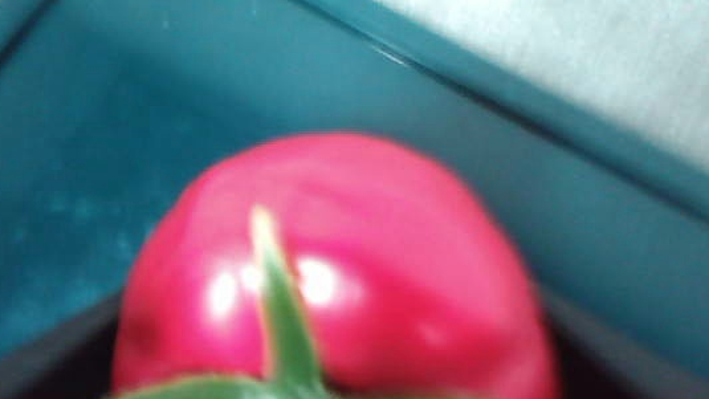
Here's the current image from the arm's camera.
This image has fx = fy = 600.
[request] Tell me how far into the scene the tomato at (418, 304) sits, measured from the camera. (in inches) Answer in JSON.
[reply] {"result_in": 3.0}
[request] Which way to the tomato from the tool tip, left or right? Answer in JSON.
[reply] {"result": "right"}
